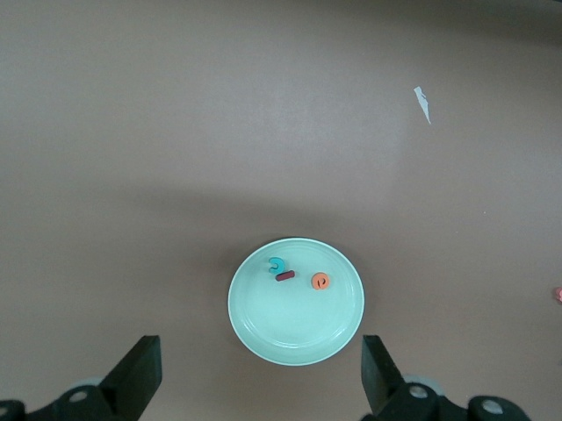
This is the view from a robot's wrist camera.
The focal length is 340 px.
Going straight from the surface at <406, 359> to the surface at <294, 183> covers thirty-three centimetres.
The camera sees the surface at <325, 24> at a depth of forty-six centimetres.
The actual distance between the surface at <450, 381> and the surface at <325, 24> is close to fifty-eight centimetres.
